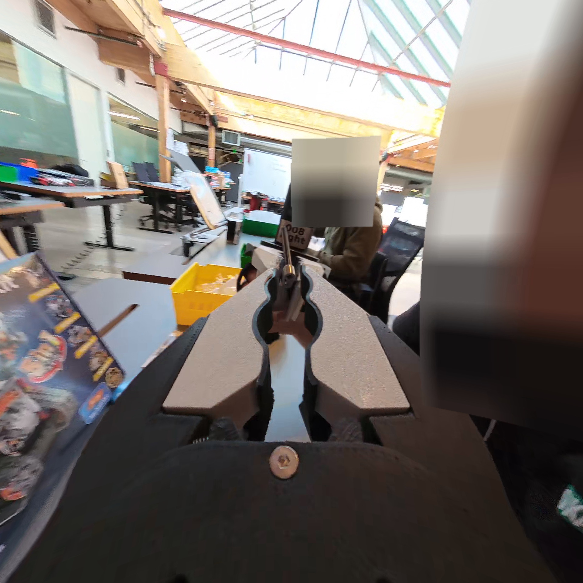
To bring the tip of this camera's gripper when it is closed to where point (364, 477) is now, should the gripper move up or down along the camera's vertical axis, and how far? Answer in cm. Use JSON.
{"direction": "down", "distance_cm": 5.1}

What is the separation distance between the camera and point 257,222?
70.15 inches

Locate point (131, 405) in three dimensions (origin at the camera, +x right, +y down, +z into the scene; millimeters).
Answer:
(-42, 30, 65)

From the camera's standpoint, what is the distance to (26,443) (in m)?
0.251

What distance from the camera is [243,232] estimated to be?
5.981 feet

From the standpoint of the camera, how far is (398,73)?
492.4cm

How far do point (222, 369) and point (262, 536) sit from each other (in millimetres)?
41

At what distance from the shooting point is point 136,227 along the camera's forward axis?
14.106ft

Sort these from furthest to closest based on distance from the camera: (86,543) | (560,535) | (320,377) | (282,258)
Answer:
1. (560,535)
2. (282,258)
3. (320,377)
4. (86,543)

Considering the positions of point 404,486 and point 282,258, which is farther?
point 282,258

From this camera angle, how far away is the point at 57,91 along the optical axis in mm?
4372

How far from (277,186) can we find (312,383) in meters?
4.115

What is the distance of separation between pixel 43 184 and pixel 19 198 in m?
0.389

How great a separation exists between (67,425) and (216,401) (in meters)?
0.365

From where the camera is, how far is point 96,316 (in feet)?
1.925

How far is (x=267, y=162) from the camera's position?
3.712 m

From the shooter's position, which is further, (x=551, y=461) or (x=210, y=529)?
(x=551, y=461)

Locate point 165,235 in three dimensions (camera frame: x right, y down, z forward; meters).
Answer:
(-2.137, -0.947, 4.133)

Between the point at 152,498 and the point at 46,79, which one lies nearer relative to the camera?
the point at 152,498

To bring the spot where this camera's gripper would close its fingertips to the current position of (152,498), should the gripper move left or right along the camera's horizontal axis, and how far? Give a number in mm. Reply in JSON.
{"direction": "left", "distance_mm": 25}

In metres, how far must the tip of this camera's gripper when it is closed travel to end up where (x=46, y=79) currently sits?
6.840

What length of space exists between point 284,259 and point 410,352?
0.118 meters

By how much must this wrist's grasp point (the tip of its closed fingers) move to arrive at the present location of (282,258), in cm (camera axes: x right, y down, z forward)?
(-0.7, -1.1, 3.5)

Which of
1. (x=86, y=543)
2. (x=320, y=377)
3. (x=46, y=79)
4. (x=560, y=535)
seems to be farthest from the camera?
(x=46, y=79)

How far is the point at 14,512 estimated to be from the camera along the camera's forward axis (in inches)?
9.01

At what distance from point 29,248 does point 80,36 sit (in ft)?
19.034

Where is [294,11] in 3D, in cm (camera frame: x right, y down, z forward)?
(7.1, -571.8, 499.9)
